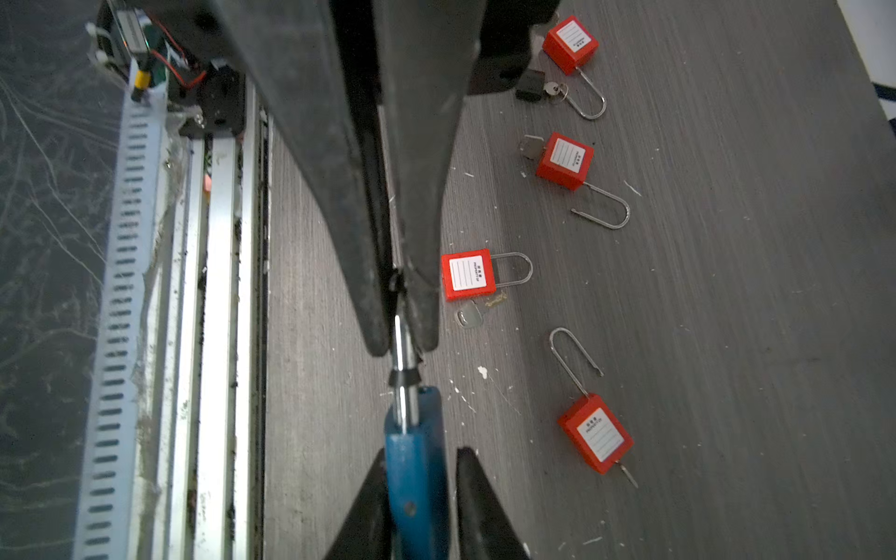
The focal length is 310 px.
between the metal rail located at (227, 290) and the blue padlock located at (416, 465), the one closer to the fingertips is the blue padlock.
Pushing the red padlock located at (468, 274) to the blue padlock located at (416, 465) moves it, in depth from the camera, closer
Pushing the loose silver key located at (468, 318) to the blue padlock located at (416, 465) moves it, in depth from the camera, closer
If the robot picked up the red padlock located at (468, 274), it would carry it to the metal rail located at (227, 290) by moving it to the left in the frame.
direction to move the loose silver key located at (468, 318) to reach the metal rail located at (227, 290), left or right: left
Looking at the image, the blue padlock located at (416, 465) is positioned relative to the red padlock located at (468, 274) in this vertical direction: down.
